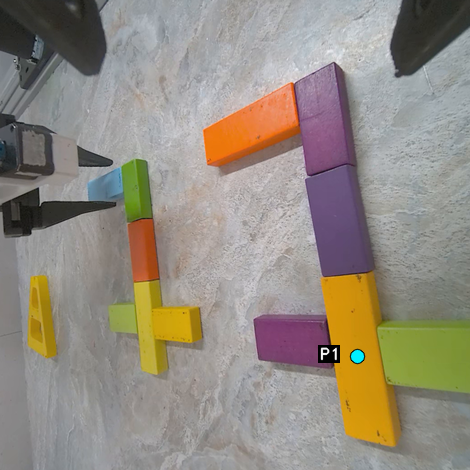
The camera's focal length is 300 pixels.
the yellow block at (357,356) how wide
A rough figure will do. 1 inch
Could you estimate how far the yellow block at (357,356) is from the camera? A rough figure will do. 7 inches
